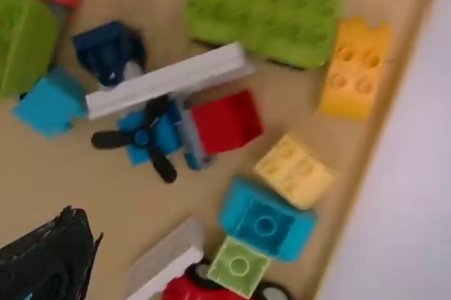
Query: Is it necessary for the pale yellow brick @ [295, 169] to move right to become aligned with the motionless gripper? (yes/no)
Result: No
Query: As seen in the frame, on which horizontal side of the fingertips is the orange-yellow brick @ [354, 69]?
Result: Right
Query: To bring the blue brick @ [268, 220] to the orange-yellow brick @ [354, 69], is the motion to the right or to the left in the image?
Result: Right
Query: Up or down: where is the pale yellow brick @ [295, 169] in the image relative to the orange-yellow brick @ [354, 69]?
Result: Down
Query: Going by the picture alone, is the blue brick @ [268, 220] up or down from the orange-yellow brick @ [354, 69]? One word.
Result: Down
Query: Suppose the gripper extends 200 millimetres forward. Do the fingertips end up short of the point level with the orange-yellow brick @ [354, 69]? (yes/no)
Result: No
